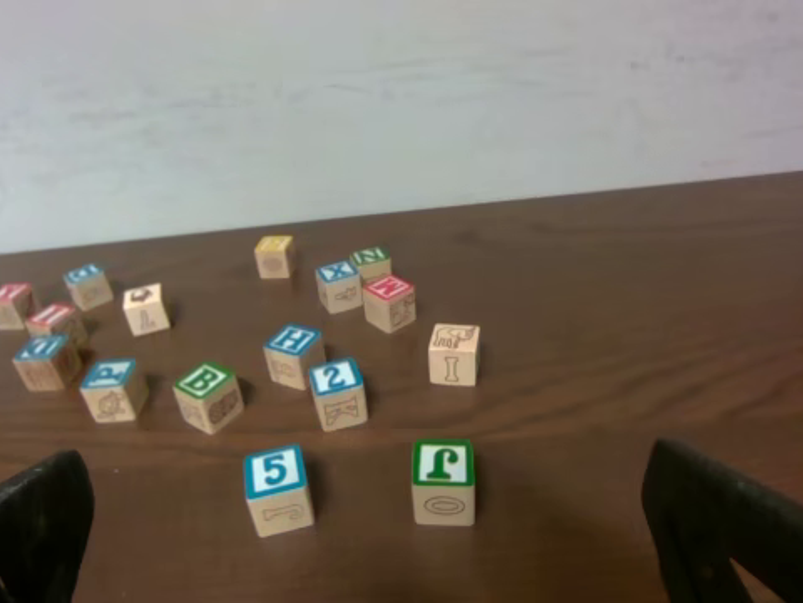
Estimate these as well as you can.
Along the image's horizontal, which way should someone push the green block at (442, 458) to move it toward the arrow block at (146, 310), left or right?

Left

Which vertical edge of the picture, left or right, is nearest to the arrow block at (146, 310)?

Left

